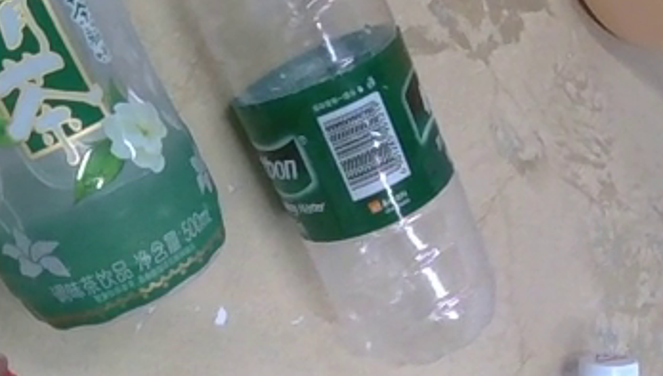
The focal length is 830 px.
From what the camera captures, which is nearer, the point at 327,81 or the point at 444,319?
the point at 327,81

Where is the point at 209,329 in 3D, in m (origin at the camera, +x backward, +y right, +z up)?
(-0.305, -0.045, -0.053)

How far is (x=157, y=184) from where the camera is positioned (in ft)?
0.72

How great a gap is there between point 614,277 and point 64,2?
0.39 metres

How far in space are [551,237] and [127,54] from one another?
11.48 inches

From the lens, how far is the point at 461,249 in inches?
12.14

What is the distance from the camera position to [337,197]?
0.28m

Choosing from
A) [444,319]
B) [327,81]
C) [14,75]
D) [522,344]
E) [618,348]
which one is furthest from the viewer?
[618,348]

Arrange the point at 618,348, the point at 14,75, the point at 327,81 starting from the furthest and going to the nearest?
the point at 618,348 → the point at 327,81 → the point at 14,75

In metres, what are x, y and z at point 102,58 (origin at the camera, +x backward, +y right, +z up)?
(-0.210, -0.056, 0.031)

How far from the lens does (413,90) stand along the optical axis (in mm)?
287

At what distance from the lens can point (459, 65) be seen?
39.2 centimetres

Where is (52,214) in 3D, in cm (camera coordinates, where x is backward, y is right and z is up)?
(-20.9, -6.9, -0.7)

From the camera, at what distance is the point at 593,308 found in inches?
18.80

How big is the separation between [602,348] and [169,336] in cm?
30.0

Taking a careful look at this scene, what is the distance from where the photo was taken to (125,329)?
282mm

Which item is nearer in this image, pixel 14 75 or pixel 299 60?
pixel 14 75

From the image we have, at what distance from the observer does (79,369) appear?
0.27 meters

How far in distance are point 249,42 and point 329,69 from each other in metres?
0.03

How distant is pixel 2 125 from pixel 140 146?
3.3cm

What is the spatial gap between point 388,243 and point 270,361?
0.07 m

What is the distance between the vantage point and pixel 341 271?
300 mm
